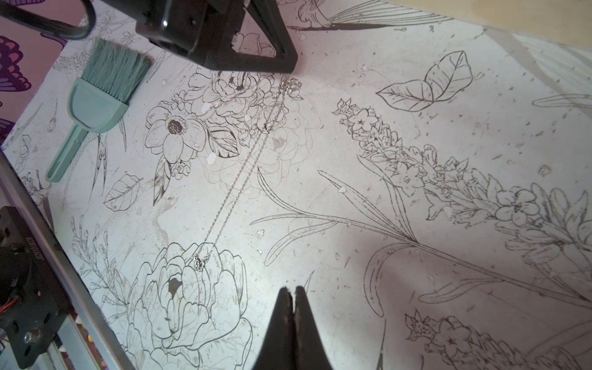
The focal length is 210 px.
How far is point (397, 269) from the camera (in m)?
0.14
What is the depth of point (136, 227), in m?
0.22
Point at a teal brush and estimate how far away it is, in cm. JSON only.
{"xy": [96, 96], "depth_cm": 28.0}
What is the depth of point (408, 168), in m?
0.15
